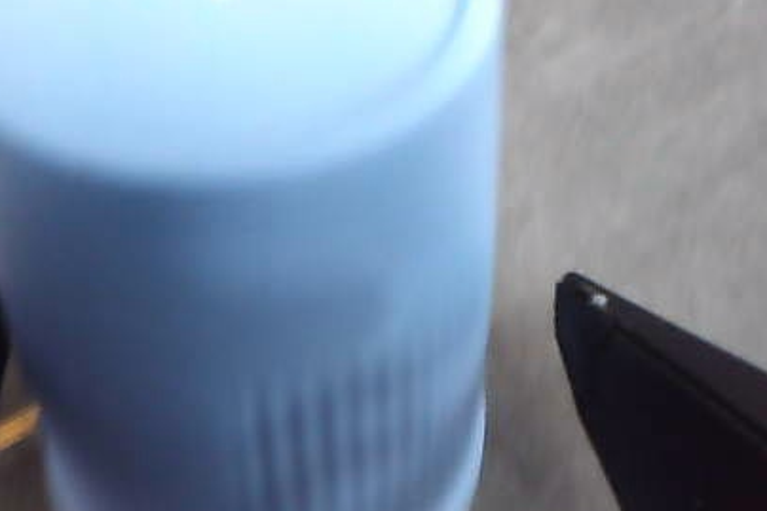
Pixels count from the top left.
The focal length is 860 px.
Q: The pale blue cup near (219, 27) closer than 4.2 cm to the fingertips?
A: No.
